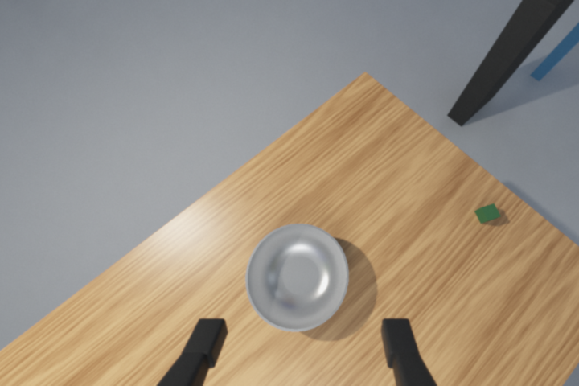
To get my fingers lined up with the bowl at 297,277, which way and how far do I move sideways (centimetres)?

left: 3.9 cm

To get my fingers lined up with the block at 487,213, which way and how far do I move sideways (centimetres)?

right: 25.5 cm

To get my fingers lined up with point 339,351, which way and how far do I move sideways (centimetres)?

right: 2.5 cm

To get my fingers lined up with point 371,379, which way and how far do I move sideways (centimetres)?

right: 6.7 cm

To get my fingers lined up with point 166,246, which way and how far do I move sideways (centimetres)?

left: 25.1 cm

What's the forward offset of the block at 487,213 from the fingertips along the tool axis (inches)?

approximately 11.4 in

